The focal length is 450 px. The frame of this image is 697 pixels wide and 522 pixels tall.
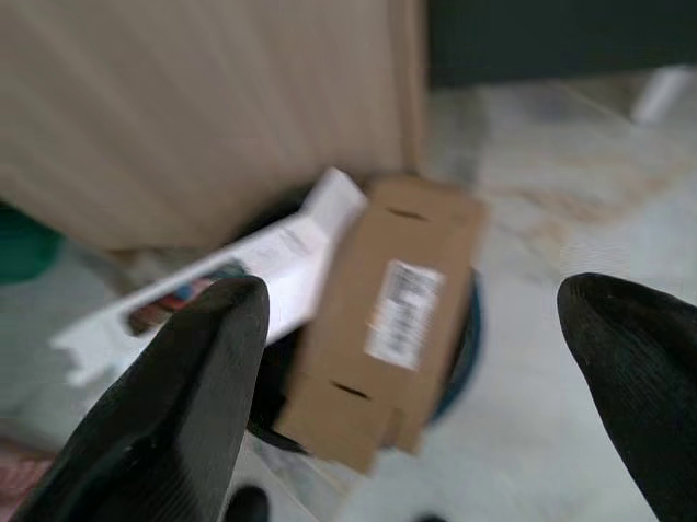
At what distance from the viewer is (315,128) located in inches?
18.46

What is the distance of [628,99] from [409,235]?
0.66 meters

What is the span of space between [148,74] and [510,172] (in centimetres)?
64.4

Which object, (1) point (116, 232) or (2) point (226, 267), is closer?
(2) point (226, 267)

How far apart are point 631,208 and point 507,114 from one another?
281 mm

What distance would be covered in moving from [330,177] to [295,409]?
255mm

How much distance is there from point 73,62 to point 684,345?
460 millimetres

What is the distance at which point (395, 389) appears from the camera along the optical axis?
17.22 inches

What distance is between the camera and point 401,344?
44.8 cm

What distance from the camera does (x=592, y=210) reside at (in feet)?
2.59

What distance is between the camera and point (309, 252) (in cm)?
49.9

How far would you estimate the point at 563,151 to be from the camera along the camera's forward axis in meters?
0.83

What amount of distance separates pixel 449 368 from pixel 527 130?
1.880 ft

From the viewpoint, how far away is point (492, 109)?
86.5 centimetres

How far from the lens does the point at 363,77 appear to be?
1.303ft

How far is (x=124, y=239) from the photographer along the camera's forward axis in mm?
799

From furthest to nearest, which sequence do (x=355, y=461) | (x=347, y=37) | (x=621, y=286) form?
(x=355, y=461) > (x=347, y=37) > (x=621, y=286)

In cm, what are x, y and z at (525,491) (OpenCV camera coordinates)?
(25.1, 32.8, 63.7)

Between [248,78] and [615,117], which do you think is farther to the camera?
[615,117]

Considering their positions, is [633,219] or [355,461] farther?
[633,219]

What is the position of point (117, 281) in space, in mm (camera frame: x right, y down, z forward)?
(-449, 40, 864)

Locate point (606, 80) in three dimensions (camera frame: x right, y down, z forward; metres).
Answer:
(0.499, -0.350, 0.857)

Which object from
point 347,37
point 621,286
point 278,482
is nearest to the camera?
point 621,286
